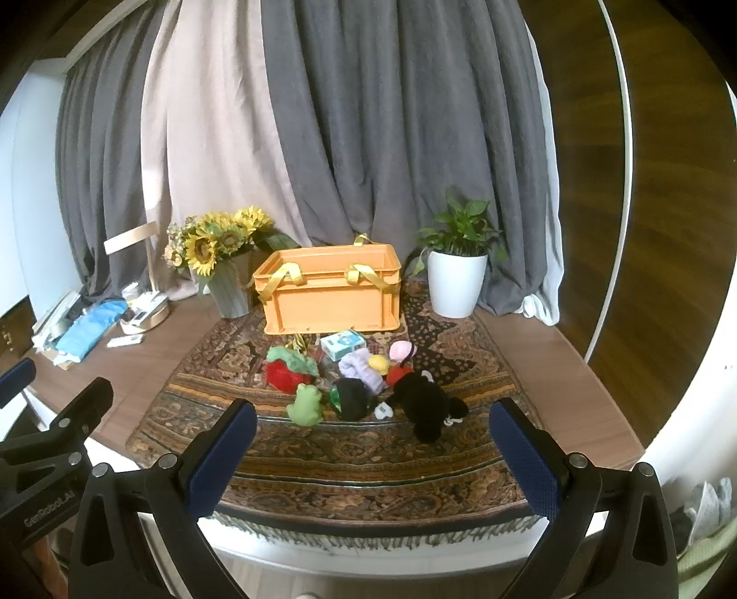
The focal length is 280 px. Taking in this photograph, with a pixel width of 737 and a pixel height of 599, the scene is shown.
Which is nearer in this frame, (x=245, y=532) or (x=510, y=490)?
(x=245, y=532)

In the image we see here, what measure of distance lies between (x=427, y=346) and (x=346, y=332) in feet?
0.53

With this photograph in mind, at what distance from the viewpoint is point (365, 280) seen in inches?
20.99

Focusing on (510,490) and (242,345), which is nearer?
(510,490)

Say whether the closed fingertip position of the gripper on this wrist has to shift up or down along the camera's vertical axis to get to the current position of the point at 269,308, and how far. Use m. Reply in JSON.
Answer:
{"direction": "up", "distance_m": 0.054}

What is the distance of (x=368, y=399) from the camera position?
14.86 inches

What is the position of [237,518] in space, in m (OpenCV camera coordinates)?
(-0.158, 0.236, 0.243)

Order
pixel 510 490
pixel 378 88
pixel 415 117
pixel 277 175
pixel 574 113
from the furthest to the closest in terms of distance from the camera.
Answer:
pixel 277 175 → pixel 415 117 → pixel 378 88 → pixel 574 113 → pixel 510 490

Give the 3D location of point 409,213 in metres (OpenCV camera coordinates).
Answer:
(0.092, -0.260, 0.676)

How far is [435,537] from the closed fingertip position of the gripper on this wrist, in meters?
0.23

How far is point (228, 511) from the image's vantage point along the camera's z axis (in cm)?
24.9

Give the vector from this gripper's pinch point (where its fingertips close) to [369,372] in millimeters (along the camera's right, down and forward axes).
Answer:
(-7, 47, 295)

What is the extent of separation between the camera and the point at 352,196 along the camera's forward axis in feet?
2.23

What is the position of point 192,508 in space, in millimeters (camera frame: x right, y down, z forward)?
(-49, 52, 52)

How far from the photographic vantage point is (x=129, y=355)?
1.698ft

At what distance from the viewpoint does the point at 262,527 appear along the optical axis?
237mm

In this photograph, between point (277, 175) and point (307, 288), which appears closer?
point (307, 288)

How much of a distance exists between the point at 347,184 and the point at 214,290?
0.42 meters

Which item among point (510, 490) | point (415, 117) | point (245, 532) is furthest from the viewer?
point (415, 117)

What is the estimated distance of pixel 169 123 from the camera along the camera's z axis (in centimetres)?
52.1

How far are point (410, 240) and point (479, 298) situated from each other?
23.4cm

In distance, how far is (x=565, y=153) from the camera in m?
0.45

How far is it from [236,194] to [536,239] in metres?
0.78

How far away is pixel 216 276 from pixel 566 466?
0.70m

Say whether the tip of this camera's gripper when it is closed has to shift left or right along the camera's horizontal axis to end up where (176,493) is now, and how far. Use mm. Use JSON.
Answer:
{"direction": "left", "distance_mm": 52}

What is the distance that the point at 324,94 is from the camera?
0.53 metres

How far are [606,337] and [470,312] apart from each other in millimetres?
327
